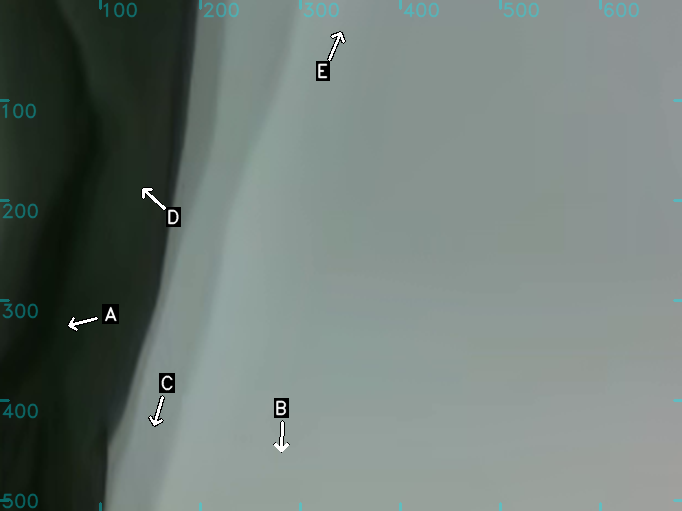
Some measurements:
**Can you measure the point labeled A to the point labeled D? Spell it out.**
Three centimetres.

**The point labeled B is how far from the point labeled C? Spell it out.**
Four centimetres.

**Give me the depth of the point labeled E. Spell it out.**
Nineteen centimetres.

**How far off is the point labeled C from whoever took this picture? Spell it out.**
Twenty-five centimetres.

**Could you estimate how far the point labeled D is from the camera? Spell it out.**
Twenty-three centimetres.

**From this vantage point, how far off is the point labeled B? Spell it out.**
Twenty-two centimetres.

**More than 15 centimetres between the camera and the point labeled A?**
Yes.

